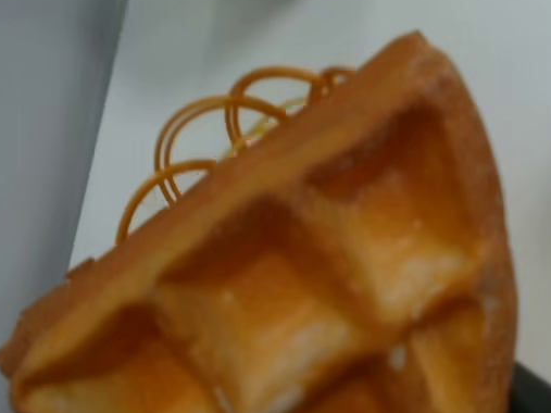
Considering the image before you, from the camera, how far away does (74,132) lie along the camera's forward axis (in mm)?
269

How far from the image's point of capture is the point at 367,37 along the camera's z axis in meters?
0.222

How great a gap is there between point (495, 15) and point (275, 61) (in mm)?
77

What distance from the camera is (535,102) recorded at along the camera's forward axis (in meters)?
0.189

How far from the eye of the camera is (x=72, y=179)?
27.3cm

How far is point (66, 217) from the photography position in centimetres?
27.5

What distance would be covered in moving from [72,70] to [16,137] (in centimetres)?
3.6

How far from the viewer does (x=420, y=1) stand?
0.215 meters

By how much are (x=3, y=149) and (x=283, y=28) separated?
11.2cm

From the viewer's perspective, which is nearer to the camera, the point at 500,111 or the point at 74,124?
the point at 500,111

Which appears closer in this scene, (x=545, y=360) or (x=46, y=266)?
(x=545, y=360)

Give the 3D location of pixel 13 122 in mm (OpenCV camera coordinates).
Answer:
(-97, -31, 247)

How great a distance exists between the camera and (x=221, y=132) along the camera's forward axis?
0.805 ft

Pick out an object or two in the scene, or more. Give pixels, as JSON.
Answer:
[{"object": "orange-brown dimpled waffle wedge", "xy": [279, 302]}]

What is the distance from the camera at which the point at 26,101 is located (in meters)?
0.250

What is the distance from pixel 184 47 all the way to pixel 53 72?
5.1 cm

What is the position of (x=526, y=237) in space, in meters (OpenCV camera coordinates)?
(0.069, 0.009, 0.183)

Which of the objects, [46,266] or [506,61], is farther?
[46,266]
